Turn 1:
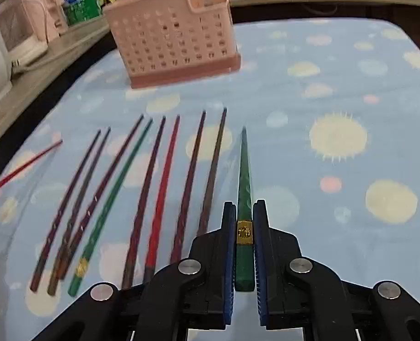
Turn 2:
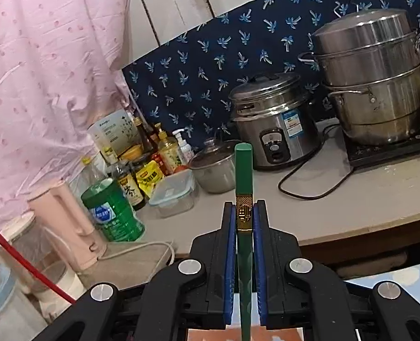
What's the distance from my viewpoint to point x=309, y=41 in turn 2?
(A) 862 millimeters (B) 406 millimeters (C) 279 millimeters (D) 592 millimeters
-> A
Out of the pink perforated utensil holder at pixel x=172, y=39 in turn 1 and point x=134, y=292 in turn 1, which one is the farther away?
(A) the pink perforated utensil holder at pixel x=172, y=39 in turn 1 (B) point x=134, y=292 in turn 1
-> A
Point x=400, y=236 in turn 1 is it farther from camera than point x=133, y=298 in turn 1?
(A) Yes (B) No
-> A
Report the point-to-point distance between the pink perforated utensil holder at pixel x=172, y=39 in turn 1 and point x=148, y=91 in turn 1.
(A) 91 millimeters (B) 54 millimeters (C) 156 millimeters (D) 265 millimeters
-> A
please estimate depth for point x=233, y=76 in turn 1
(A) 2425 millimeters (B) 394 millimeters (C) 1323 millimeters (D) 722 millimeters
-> B
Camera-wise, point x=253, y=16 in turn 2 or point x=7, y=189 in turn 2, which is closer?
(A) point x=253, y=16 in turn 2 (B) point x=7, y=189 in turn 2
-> B
